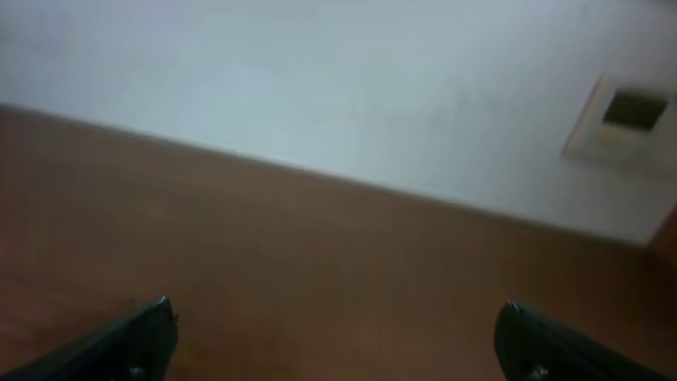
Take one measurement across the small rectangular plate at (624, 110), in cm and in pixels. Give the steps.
Physical span ≈ 13.1 cm
Edges: (612, 163), (628, 85)
Span in the image = √((628 - 612)² + (163 - 85)²) = 80 px
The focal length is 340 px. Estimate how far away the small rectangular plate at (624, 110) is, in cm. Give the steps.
Distance = focal length · physical span / span in the image = 340 · 13.1 / 80 = 55.7 cm
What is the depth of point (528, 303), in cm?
42.5
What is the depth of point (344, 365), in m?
0.30
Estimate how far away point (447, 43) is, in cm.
54.8
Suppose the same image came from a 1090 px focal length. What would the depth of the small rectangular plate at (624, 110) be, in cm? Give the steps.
Distance = focal length · physical span / span in the image = 1090 · 13.1 / 80 = 178.5 cm
